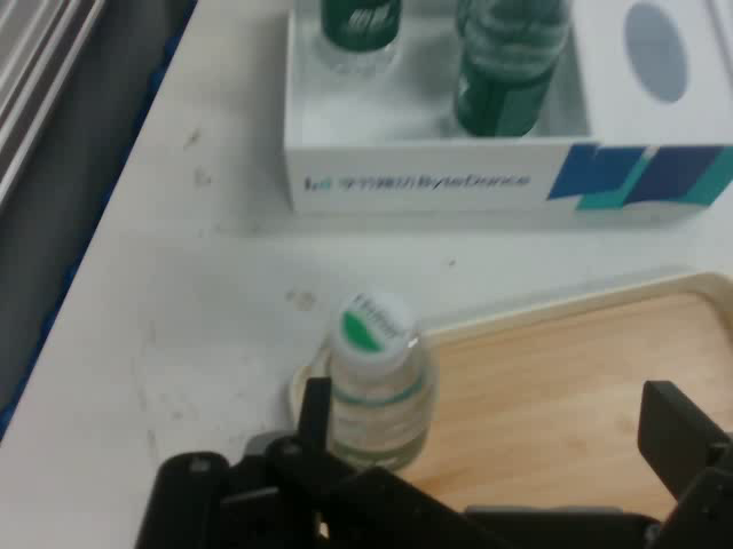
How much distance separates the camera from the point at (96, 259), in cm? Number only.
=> 49.0
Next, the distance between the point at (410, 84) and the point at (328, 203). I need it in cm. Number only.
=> 13.3
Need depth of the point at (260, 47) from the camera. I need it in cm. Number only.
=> 57.3
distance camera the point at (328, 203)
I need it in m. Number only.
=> 0.491
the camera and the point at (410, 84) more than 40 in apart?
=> no
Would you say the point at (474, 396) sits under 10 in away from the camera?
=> no
